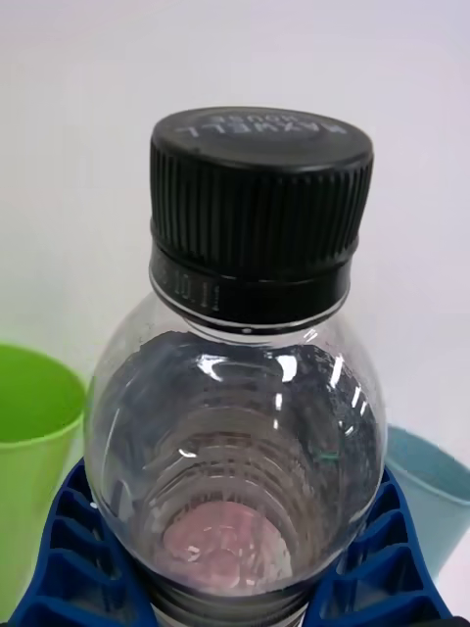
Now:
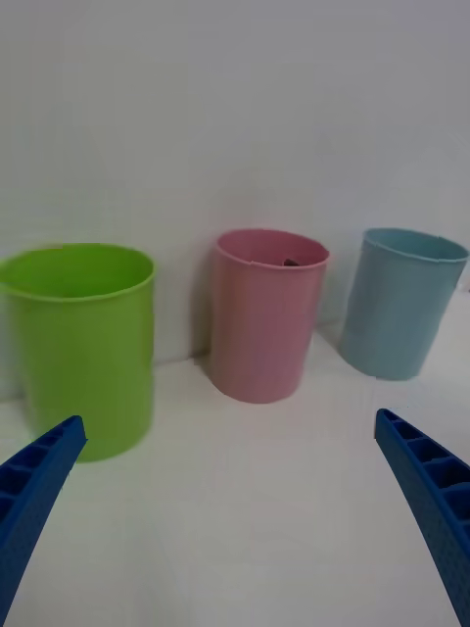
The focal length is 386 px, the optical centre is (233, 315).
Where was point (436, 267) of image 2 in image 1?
[445, 510]
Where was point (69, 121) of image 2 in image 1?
[59, 216]
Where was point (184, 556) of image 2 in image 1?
out of view
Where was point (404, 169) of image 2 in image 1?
[421, 368]
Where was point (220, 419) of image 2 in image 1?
out of view
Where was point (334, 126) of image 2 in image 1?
[355, 304]
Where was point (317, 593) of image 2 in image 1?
out of view
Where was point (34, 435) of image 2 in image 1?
out of view
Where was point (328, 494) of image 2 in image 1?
out of view
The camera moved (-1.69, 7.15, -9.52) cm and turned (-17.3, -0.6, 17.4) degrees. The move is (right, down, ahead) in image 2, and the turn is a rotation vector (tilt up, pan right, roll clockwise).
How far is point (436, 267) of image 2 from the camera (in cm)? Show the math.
Same point in image 1: (445, 510)
Lens distortion: small
Without the rotation = (445, 510) rotated by (17.3, 0.6, -17.4) degrees = (463, 317)
Shift in y = 317 − 267 = 50 px
Pixels from centre = 317 − 315 = 2 px
Depth = (focal length × move down − pixels from centre × move ahead) / shift = (386 × 7.15 − 2 × (-9.52)) / 50 = (2759.9 − (-19.04)) / 50 = 2778.94 / 50 = 55.6 cm
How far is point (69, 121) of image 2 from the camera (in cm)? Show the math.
Same point in image 1: (59, 216)
Lens distortion: small
Without the rotation = (59, 216) rotated by (17.3, 0.6, -17.4) degrees = (2, 146)
Shift in x = 2 − 69 = -67 px
Pixels from centre = 2 − 233 = -231 px
Depth = (focal length × move right − pixels from centre × move ahead) / shift = (386 × (-1.69) − (-231) × (-9.52)) / (-67) = (-652.34 − 2199.12) / (-67) = -2851.46 / (-67) = 42.6 cm
